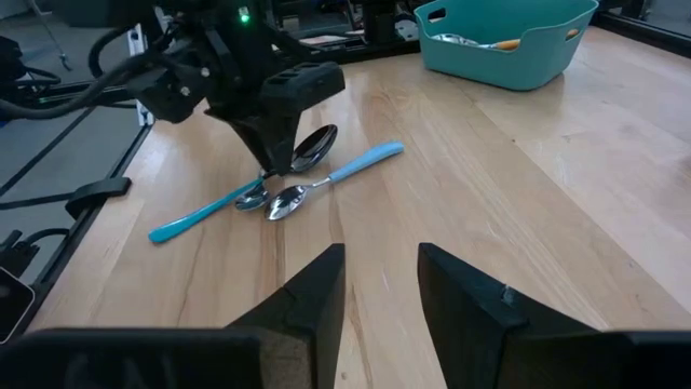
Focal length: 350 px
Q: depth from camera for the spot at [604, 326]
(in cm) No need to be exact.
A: 20 cm
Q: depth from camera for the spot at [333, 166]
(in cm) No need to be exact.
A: 35 cm
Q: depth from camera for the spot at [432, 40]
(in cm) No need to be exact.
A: 48 cm
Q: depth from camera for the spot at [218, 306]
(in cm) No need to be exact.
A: 24 cm
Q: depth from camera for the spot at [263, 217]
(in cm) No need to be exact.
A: 30 cm
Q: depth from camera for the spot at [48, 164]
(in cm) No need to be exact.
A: 203 cm
